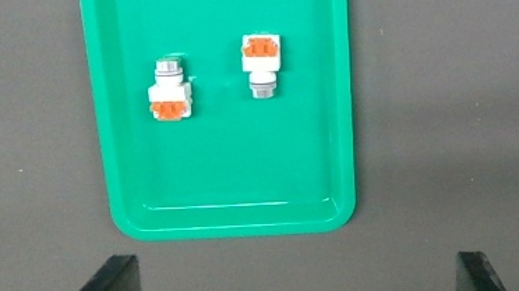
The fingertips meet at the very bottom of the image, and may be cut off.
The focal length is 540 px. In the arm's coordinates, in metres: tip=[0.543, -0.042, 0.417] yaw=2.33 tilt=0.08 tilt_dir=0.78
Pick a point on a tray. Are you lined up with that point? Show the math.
Tray: at (304, 107)
Where the gripper would land: (324, 76)
Offset right in the picture ≈ -0.022 m
Offset up in the picture ≈ -0.035 m
Picture right, in the arm's axes = (cos(yaw), sin(yaw)) = (cos(2.33), sin(2.33)) = (-0.688, 0.725)
Picture up, in the arm's axes = (-sin(yaw), cos(yaw)) = (-0.725, -0.688)
Move = offset right · picture right + offset up · picture up = -0.022 · (-0.688, 0.725) + (-0.035) · (-0.725, -0.688) = (0.041, 0.008) m
New position = tip + move = (0.543, -0.042) + (0.041, 0.008) = (0.584, -0.034) m
Distance to move = √(0.041² + 0.008²) = 0.042 m
Lined up (within 0.02 m)? 0.042 ≥ 0.02, so no
